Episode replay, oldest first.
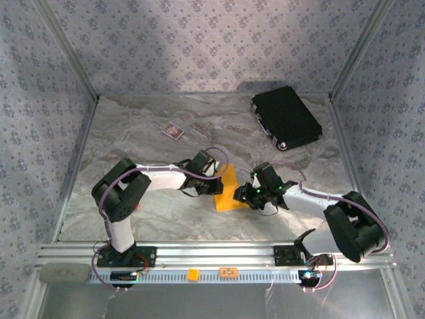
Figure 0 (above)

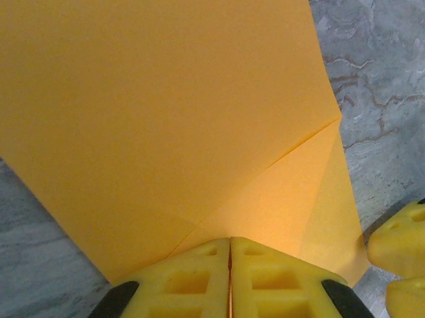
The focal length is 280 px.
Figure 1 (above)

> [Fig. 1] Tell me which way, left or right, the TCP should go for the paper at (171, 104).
Left.
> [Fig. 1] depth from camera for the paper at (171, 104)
2.9 inches.
